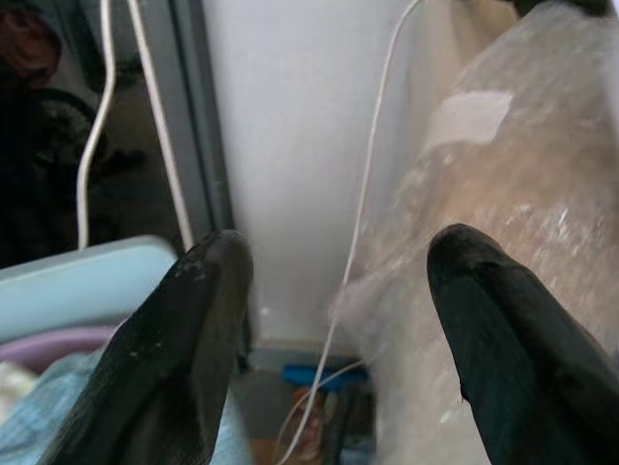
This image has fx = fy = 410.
The camera is separated from the spot at pixel [321, 415] by 35.1 in.
The distance of the spot at pixel [185, 168] from the spot at pixel [476, 382] is about 27.9 in.
The distance from the camera to the spot at pixel [251, 154] is 29.3 in.
